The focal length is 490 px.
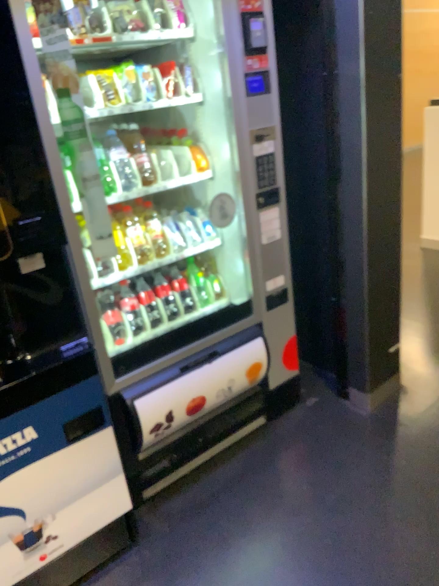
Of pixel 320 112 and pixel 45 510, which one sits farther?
pixel 320 112

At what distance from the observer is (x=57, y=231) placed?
130 cm

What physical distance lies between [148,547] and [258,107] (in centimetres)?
158

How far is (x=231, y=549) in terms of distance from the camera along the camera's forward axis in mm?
1613

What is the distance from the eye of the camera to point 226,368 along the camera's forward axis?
184 centimetres

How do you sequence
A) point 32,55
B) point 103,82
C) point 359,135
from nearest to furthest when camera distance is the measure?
point 32,55 < point 103,82 < point 359,135

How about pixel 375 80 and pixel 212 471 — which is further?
pixel 212 471

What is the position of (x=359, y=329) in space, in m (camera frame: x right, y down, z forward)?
(0.58, 0.18, 2.01)

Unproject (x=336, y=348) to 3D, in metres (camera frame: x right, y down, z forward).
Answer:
(0.55, 0.28, 2.28)

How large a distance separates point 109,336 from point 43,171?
763mm

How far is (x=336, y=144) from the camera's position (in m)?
1.86

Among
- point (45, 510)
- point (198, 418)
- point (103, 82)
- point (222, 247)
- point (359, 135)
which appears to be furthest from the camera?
point (222, 247)

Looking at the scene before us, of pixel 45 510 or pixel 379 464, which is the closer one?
pixel 45 510

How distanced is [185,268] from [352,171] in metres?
0.81

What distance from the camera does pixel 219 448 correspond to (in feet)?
6.64

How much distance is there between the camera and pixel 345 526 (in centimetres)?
164

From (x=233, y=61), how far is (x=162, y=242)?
679 mm

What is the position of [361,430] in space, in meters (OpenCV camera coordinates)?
(0.60, 0.61, 2.08)

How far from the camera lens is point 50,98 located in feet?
4.37

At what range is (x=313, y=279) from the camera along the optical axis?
2.33 meters

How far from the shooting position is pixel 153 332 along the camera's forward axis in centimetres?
189

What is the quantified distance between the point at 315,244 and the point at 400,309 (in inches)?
42.2

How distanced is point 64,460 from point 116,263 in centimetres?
71
